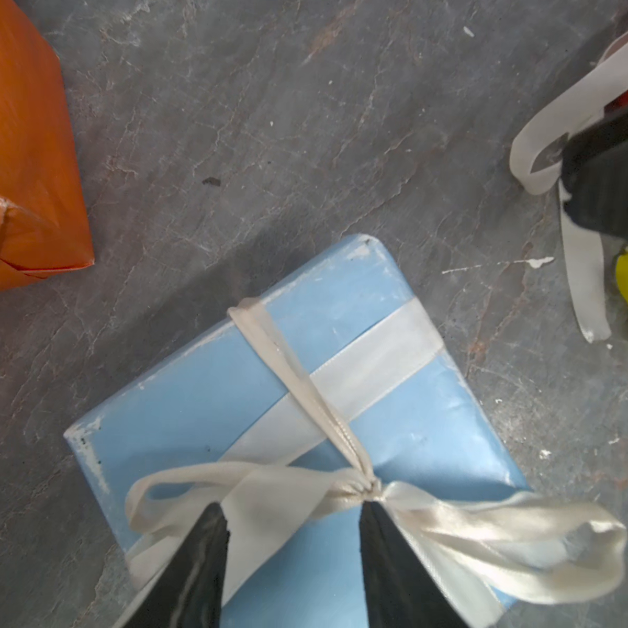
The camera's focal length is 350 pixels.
1. To aim at the blue box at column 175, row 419, where should the TCP go, across and up or down? Use centimeters. Format: JSON Use signs: + is right and down.
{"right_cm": -4.0, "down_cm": -0.4}
2. To aim at the white ribbon at column 482, row 546, where should the TCP go, across and up or down? Use centimeters. Format: JSON Use signs: + is right and down.
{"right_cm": 5.7, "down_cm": 1.7}
3. The blue box: how far in front of the fingers, along the direction the hand points? Use centimeters. Format: JSON
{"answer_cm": 3.1}
4. What's the distance from my viewpoint to the white ribbon at column 482, row 546? Use centimeters. Format: JSON
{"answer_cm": 10.6}
